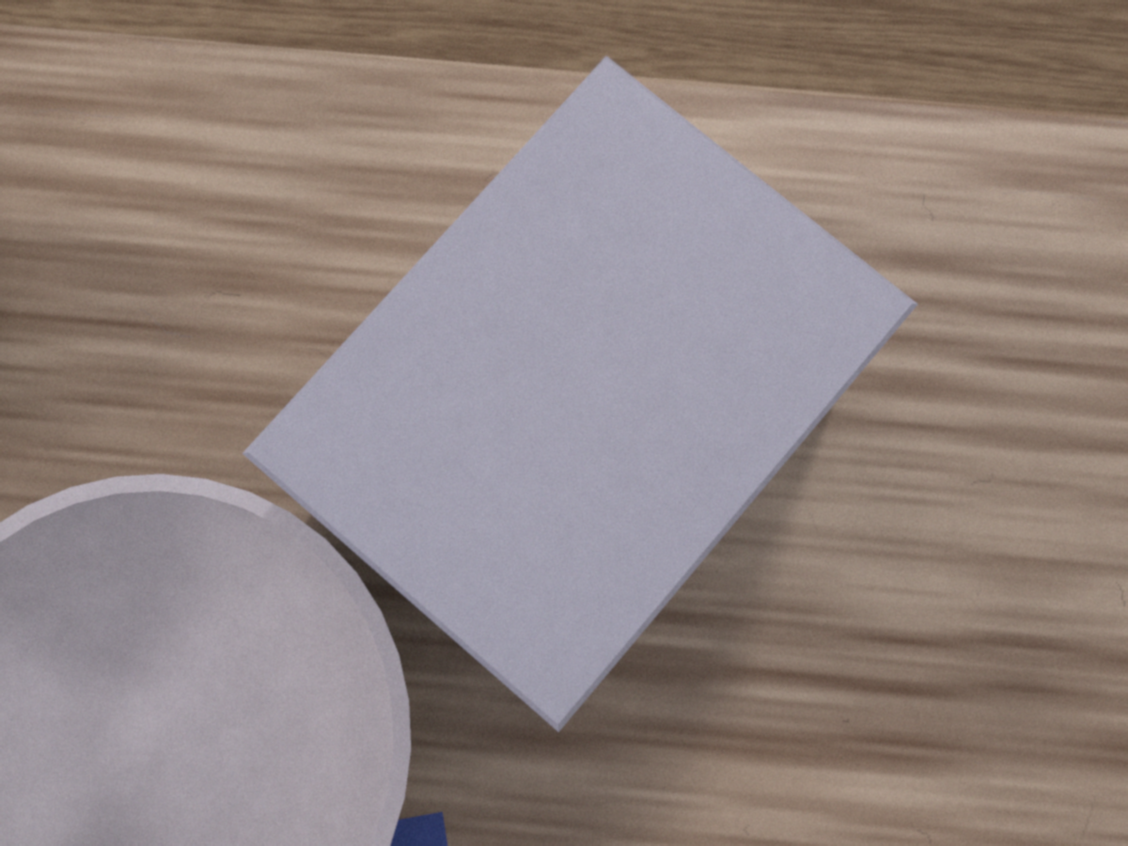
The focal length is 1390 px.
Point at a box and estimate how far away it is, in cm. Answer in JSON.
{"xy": [580, 389], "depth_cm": 21.4}
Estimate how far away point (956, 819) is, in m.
0.265
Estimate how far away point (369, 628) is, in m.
0.241
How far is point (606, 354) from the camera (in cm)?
21.5
